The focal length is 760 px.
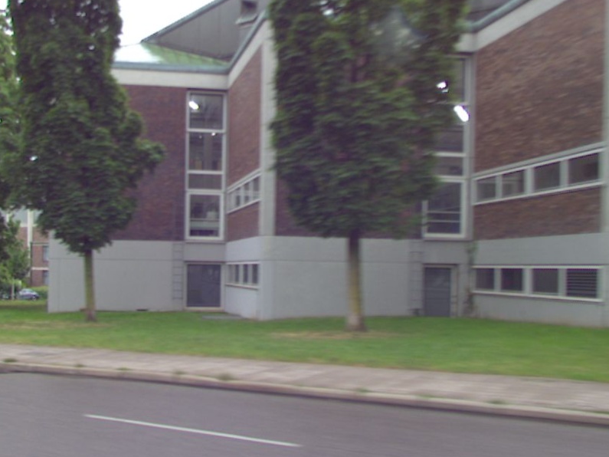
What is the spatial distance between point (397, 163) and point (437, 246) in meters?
8.89

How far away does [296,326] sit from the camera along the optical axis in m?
23.5

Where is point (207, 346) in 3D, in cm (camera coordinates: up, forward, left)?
(-260, 1710, 223)

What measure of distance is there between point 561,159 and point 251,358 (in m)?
11.2

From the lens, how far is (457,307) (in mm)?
26090

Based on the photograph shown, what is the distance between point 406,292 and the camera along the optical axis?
25.4 m

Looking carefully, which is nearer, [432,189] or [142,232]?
[432,189]

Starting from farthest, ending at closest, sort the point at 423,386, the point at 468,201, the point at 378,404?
the point at 468,201
the point at 423,386
the point at 378,404

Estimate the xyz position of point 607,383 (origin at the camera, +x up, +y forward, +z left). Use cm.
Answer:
(-218, 1150, -432)

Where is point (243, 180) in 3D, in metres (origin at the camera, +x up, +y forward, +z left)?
(1.67, 27.67, 2.24)

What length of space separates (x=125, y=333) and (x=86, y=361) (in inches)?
237

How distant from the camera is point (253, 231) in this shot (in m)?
25.7

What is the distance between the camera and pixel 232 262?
29.6m

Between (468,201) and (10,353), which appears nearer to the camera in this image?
(10,353)

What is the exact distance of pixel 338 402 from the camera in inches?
428

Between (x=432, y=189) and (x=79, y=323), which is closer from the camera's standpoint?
(x=432, y=189)

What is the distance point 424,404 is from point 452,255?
1604cm

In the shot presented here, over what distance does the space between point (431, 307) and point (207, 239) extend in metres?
9.98

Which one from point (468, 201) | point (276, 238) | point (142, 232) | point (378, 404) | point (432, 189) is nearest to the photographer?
point (378, 404)

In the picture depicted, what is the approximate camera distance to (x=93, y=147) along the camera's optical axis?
877 inches

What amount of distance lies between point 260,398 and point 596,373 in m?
5.14

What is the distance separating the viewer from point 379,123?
55.1ft

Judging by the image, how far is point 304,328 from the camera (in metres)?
22.7
